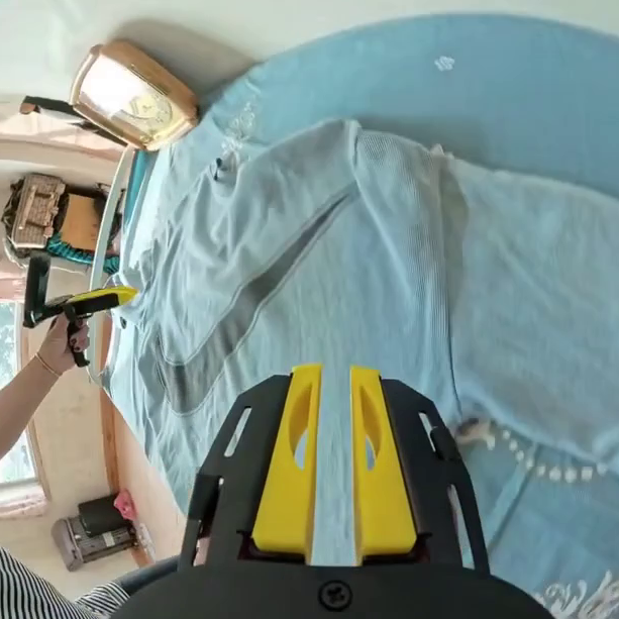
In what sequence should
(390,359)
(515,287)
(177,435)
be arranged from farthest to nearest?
(177,435), (390,359), (515,287)

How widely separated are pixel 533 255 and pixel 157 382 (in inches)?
26.79

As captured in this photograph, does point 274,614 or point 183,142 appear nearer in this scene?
point 274,614

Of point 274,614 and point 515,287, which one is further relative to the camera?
point 515,287

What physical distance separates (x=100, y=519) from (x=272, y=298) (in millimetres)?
4274

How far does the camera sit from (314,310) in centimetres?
31.8

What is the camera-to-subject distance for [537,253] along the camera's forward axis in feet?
0.602

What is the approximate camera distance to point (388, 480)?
2.50 inches

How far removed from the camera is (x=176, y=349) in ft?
1.729

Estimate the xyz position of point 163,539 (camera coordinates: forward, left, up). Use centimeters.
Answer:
(199.5, 156.0, -216.2)

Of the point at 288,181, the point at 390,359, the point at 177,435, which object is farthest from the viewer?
the point at 177,435

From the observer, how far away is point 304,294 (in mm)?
331

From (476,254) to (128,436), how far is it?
11.413 ft

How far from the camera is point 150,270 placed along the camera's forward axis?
2.200ft

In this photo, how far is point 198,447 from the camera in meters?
0.447

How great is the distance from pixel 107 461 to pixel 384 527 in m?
4.389

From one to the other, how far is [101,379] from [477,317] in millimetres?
1194

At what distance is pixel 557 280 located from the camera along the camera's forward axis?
0.171 metres

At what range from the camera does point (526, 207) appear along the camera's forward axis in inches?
7.53

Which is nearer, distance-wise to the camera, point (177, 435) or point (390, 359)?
point (390, 359)

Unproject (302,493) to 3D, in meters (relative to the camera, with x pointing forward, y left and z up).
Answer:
(0.061, 0.003, -0.045)

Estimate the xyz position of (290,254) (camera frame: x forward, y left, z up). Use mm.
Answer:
(354, 24, 68)

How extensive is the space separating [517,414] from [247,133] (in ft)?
1.865
